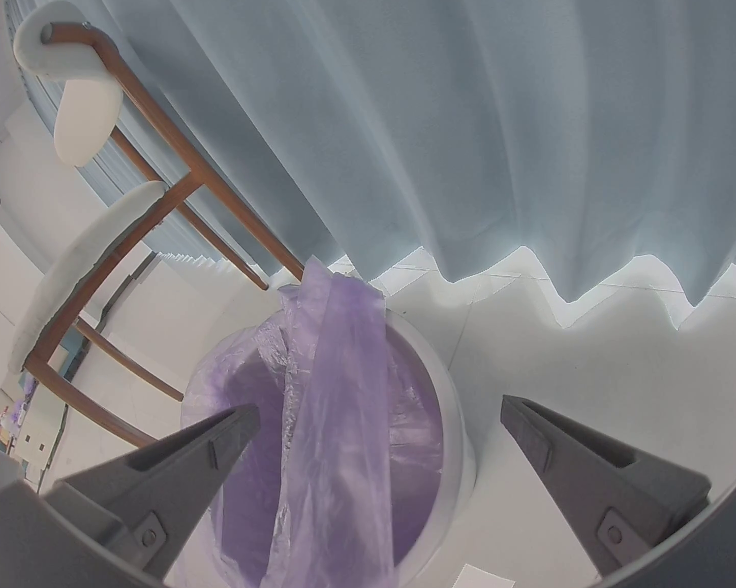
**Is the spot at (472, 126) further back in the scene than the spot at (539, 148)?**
Yes.

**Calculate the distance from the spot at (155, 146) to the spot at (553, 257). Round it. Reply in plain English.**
Best guess: 84 centimeters.

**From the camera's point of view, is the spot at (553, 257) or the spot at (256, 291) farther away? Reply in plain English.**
The spot at (256, 291) is the farther one.

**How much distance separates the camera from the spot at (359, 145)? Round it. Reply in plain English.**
Close to 37 centimeters.

